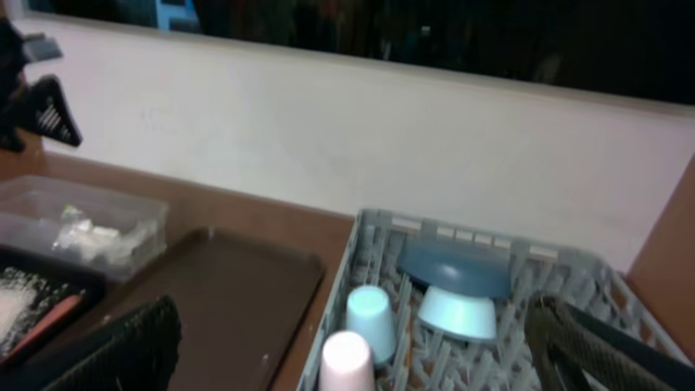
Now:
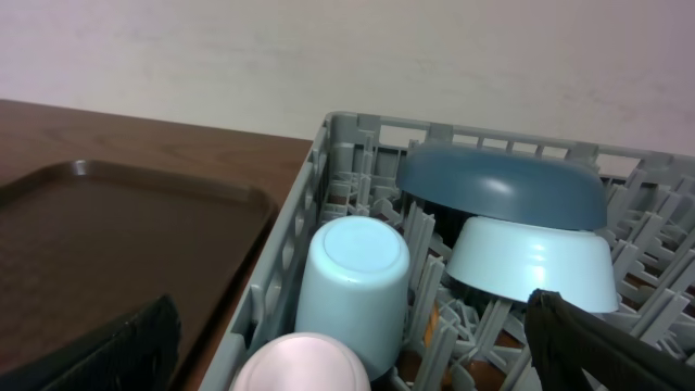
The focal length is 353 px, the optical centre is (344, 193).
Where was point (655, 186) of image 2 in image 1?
[570, 268]
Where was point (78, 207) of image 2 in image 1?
[214, 258]
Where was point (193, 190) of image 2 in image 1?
[275, 250]
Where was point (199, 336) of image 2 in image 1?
[290, 335]
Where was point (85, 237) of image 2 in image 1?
[222, 277]
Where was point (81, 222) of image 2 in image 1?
[218, 268]
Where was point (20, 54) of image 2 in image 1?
[162, 146]
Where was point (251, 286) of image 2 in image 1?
[326, 311]
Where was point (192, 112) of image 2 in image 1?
[268, 190]
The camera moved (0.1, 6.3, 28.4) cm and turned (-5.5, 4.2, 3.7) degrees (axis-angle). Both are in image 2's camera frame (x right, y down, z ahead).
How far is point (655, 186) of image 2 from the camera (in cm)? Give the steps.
Match in image 1: (570, 268)
Lens distortion: small
Corrected for the turn = (570, 268) rotated by (5.5, -4.2, -3.7) degrees = (535, 218)
Disparity in x = 535 − 655 = -120 px
Pixels from centre = 535 − 344 = 191 px
Depth = (focal length × move right − pixels from centre × move ahead) / disparity = (353 × 0.1 − 191 × 28.4) / (-120) = (35.3 − 5424.4) / (-120) = -5389.1 / (-120) = 44.9 cm
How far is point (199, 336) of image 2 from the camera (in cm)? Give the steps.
Match in image 1: (290, 335)
Lens distortion: small
Corrected for the turn = (290, 335) rotated by (5.5, -4.2, -3.7) degrees = (274, 302)
Disparity in x = 274 − 199 = 75 px
Pixels from centre = 274 − 344 = -70 px
Depth = (focal length × move right − pixels from centre × move ahead) / disparity = (353 × 0.1 − (-70) × 28.4) / 75 = (35.3 − (-1988)) / 75 = 2023.3 / 75 = 27.0 cm
